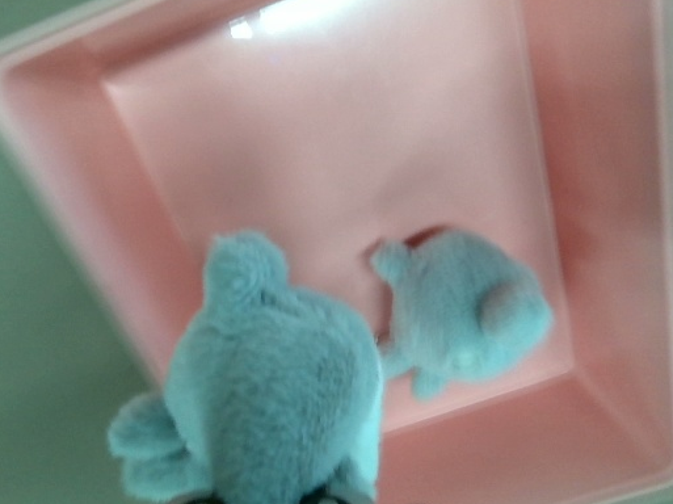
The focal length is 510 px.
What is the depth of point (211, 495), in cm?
12.6
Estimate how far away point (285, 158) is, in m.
0.288
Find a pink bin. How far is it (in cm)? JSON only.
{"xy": [331, 108], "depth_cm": 27.7}
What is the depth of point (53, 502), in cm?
39.6
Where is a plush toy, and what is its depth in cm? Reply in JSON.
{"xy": [471, 311], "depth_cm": 25.9}
